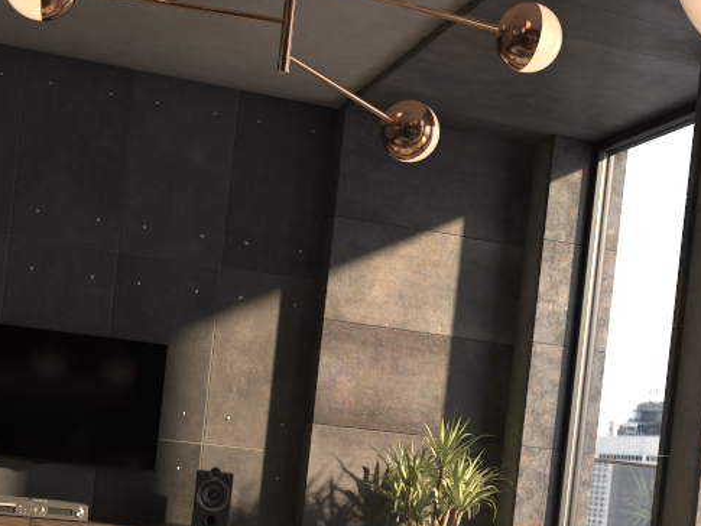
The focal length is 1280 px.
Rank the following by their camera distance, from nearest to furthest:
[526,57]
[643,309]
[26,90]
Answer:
[526,57] → [643,309] → [26,90]

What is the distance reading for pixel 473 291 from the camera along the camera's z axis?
7643 mm

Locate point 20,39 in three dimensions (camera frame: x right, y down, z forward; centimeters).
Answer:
(-174, -116, 710)

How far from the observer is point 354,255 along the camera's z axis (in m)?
7.46

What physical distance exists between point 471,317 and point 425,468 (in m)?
1.07

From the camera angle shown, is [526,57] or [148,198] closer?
[526,57]

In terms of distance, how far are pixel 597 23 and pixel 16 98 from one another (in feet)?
10.7

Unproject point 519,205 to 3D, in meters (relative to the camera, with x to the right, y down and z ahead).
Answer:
(1.02, -0.33, 7.79)

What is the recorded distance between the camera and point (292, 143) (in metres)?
7.62

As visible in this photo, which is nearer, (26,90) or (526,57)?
(526,57)

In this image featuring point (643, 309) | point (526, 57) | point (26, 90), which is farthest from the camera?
point (26, 90)

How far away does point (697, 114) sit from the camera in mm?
6021

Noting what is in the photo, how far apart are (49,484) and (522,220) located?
3169 millimetres

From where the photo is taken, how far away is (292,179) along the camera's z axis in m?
7.60

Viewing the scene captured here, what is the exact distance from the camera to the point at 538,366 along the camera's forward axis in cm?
735

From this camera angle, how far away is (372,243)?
7.49m

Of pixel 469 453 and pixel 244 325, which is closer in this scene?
pixel 469 453

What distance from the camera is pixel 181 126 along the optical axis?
7.45 meters

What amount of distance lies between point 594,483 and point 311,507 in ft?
5.30

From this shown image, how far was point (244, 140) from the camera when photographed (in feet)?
24.8

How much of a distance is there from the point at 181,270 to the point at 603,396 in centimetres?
248

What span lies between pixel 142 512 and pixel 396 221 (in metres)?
2.22

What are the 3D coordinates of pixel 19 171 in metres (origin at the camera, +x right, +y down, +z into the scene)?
(-1.80, -0.48, 7.16)
